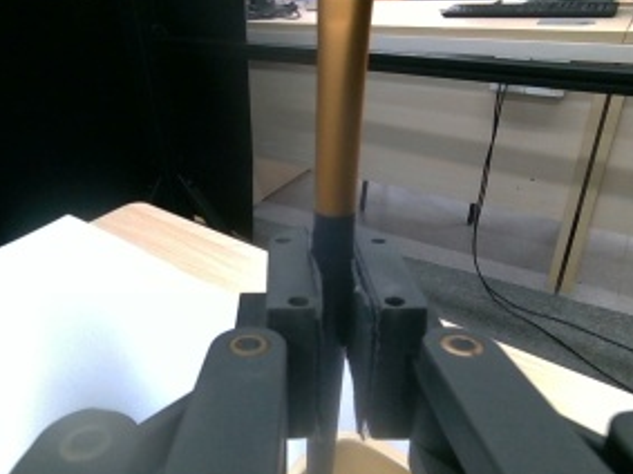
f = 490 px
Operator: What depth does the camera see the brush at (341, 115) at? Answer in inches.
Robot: I'd estimate 2.8 in.
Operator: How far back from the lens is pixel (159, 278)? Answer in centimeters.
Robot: Close to 48.8 cm.
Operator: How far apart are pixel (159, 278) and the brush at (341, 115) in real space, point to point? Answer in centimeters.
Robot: Best guess: 45.3 cm.
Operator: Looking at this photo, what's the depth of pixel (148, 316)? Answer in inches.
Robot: 17.2 in or so.
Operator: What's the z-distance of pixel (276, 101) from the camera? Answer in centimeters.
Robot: Its depth is about 168.2 cm.
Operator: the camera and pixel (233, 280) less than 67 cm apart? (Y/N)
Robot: Y
